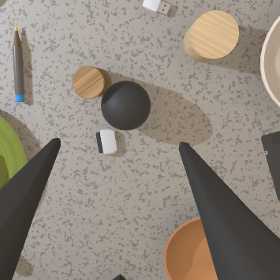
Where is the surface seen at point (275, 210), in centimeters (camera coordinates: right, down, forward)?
(16.7, 8.6, 34.4)

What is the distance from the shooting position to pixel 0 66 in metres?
0.31

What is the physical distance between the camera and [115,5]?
0.948 feet

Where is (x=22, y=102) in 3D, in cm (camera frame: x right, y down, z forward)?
(-15.3, -4.8, 31.8)

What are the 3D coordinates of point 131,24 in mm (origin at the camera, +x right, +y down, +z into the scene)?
(-10, -139, 294)

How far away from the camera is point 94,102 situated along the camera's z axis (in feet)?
1.04

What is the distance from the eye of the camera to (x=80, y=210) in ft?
1.15

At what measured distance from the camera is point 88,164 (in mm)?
335

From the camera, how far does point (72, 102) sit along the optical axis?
1.039 ft

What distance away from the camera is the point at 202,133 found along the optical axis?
1.060 feet

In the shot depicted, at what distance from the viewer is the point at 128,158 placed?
0.33 meters

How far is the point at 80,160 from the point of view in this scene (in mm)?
334
